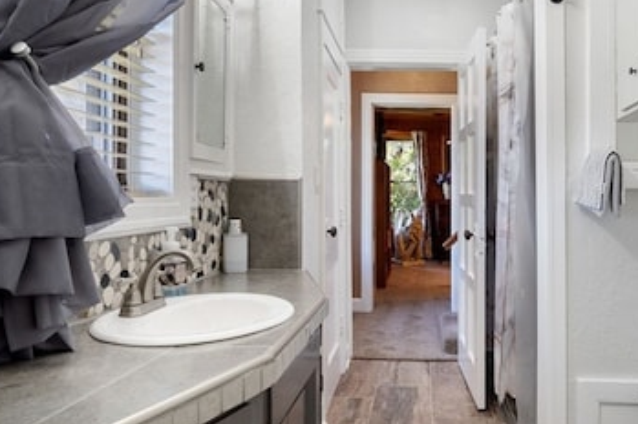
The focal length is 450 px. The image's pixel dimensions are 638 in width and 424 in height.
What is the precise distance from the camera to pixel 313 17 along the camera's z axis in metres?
2.24

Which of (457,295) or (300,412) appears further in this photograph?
(457,295)

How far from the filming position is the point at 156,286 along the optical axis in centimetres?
138

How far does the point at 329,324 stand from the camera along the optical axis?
2.59m

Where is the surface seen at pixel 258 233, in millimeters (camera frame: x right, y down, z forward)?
(-223, 82, 2010)

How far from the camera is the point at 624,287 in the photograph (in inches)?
55.3

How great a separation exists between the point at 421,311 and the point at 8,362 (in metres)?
3.73

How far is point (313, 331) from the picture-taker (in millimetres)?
1364

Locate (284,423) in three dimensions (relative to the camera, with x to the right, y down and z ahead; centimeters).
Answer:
(-6, 50, 115)

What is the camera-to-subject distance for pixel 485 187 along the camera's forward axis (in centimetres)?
234

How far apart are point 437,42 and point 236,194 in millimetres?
1859

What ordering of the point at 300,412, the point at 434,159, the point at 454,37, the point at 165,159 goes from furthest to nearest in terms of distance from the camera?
the point at 434,159, the point at 454,37, the point at 165,159, the point at 300,412

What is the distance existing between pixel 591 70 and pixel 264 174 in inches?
53.1

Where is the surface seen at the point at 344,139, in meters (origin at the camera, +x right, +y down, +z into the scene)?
(0.22, -0.52, 3.22)

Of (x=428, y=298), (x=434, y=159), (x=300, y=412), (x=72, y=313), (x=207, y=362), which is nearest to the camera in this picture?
(x=207, y=362)

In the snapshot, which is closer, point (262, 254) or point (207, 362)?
point (207, 362)

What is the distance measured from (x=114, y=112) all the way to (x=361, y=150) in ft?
10.2

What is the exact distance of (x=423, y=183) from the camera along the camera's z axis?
25.1 feet

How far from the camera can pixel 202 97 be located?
5.91ft

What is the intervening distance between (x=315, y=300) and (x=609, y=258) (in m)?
1.02

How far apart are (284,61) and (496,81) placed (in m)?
1.16

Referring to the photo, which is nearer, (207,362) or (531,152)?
(207,362)

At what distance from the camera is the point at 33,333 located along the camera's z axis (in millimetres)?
981
